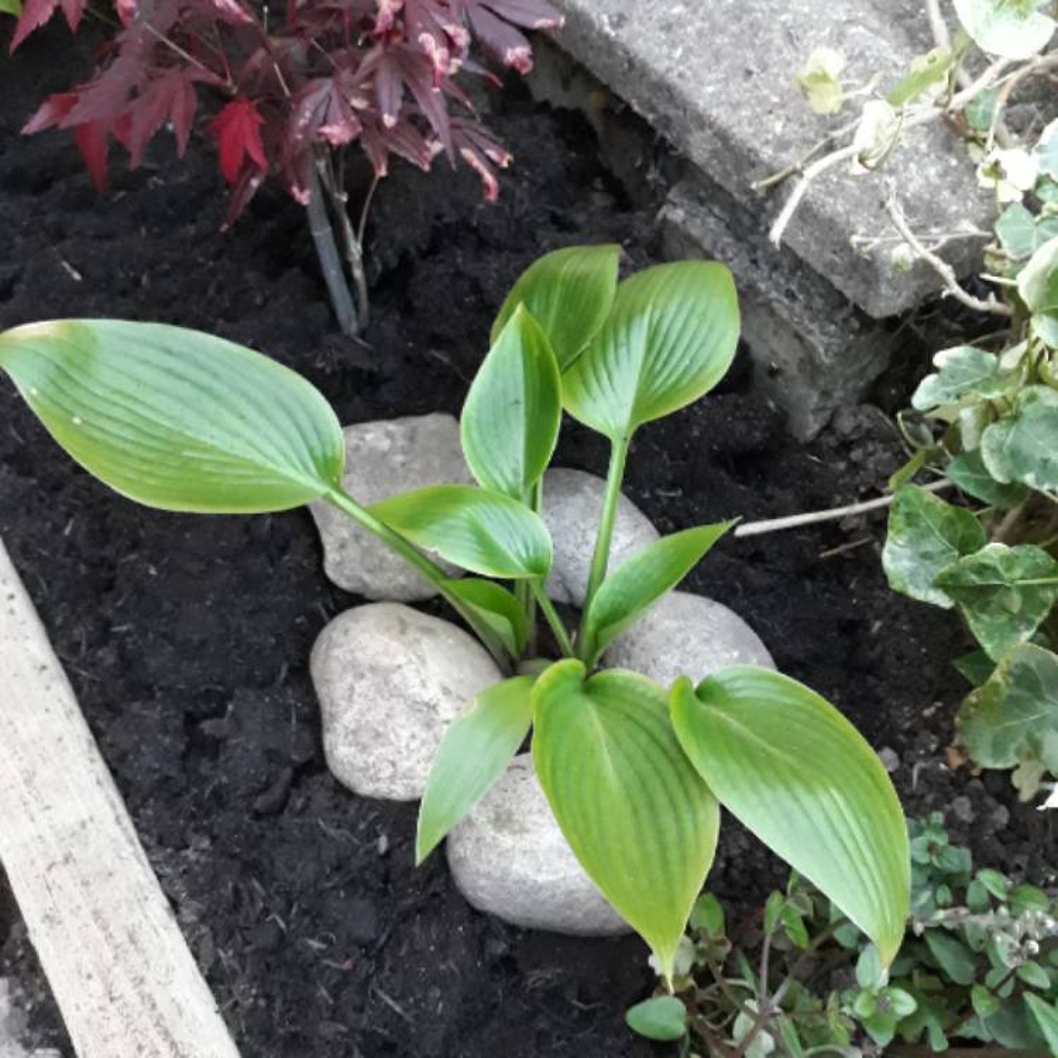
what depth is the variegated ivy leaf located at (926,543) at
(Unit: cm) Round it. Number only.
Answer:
110
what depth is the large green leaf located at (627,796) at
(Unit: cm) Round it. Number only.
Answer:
99
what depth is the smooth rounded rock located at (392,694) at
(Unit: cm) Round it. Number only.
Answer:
111
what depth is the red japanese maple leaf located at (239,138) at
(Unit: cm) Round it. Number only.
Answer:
111
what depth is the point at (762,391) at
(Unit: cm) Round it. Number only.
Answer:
133
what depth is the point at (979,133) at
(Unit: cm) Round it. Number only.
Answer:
118
